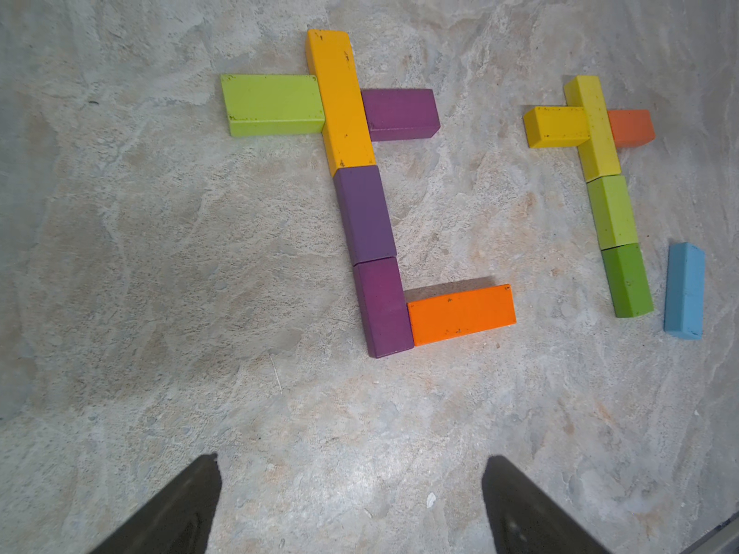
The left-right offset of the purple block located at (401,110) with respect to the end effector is 3 centimeters right.
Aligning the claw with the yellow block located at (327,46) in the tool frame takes 2 centimeters left and 13 centimeters up.
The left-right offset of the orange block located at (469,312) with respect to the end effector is 8 centimeters right.
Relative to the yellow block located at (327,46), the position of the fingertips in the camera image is lower.
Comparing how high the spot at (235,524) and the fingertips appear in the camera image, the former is lower.
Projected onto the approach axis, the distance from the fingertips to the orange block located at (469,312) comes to 13 centimeters.
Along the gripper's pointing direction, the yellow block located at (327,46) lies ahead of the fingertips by 19 centimeters.
